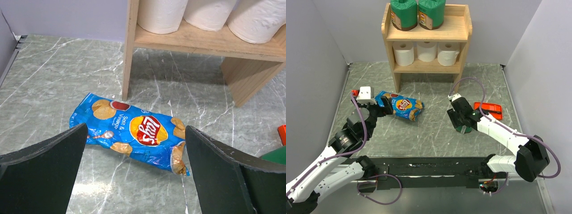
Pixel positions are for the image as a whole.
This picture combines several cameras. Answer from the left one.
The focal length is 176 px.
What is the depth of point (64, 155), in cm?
10.7
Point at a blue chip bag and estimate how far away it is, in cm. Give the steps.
Location: (133, 131)
Endpoints: (73, 111), (183, 148)
Size in the image = √((183 - 73)² + (148 - 111)²) = 116 px
True size ≈ 27.6 cm
Distance = focal length × true size / size in the image = 176 × 27.6 / 116 = 41.9 cm
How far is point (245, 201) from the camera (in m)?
0.065
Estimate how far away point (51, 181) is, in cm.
9.3
